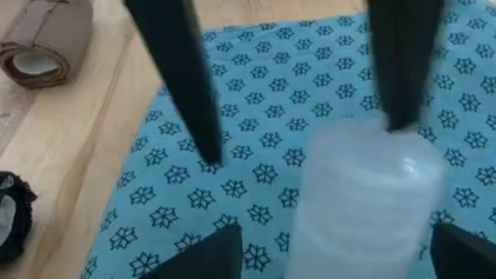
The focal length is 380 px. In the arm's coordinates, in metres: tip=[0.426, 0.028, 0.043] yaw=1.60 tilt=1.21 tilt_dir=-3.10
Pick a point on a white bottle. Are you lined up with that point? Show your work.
White bottle: at (372, 184)
Spot straight below the gripper: (337, 240)
Error right in the picture ≈ 0.005 m
Error up in the picture ≈ -0.013 m (measured parallel to the ground, though from here the point appears above the landing spot)
Picture right, in the arm's axes = (cos(yaw), sin(yaw)) = (cos(1.60), sin(1.60)) = (-0.029, 1.000)
Picture up, in the arm's axes = (-sin(yaw), cos(yaw)) = (-1.000, -0.029)
Move = error right × picture right + error up × picture up = 0.005 × (-0.029, 1.000) + (-0.013) × (-1.000, -0.029) = (0.013, 0.005) m
New position = tip + move = (0.426, 0.028) + (0.013, 0.005) = (0.439, 0.033) m
Distance to move = √(0.013² + 0.005²) = 0.014 m
Lined up (within 0.02 m)? 0.014 < 0.02, so yes
